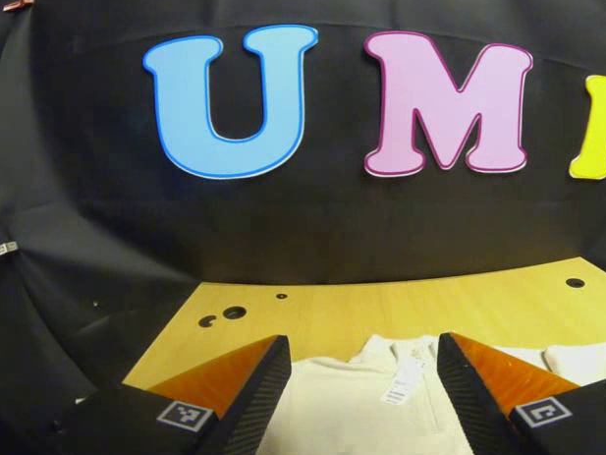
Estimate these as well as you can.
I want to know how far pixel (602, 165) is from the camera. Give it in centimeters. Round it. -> Close to 51 centimeters.
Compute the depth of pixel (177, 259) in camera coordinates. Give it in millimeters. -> Its depth is about 732 millimeters.
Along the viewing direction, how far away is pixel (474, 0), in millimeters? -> The camera is 388 millimeters from pixel (474, 0).
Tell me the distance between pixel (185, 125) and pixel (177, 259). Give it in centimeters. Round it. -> Around 37 centimeters.
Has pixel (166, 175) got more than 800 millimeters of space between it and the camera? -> no
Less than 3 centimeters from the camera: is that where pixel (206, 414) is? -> no
